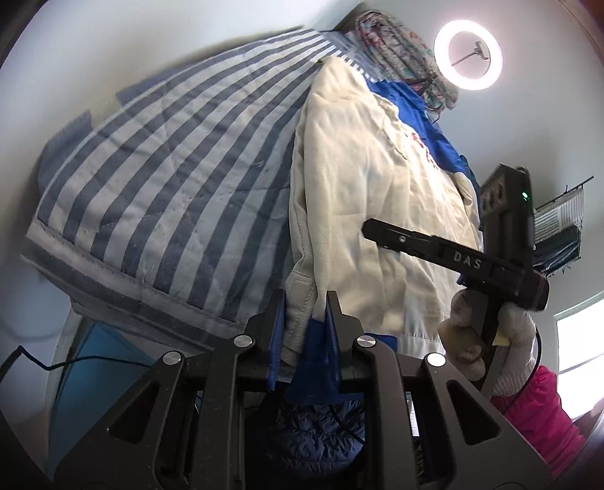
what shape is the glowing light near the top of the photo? it's a round ring with an open middle.
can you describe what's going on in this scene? a cream and blue garment is spread out on a bed with a striped cover, and black gripper jaws are at its near edge. on the right, a gloved hand holds another black device marked das. there's a folded patterned cloth at the far end of the bed, plus a rack and a bright window off to the right.
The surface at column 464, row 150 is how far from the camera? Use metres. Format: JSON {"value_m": 1.647}
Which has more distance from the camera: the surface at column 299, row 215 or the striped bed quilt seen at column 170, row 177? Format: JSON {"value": "surface at column 299, row 215"}
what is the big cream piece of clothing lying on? it's lying on the bed, on top of the striped cover.
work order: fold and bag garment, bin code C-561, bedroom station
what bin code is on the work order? C-561
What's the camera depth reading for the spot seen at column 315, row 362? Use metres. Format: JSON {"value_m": 0.107}
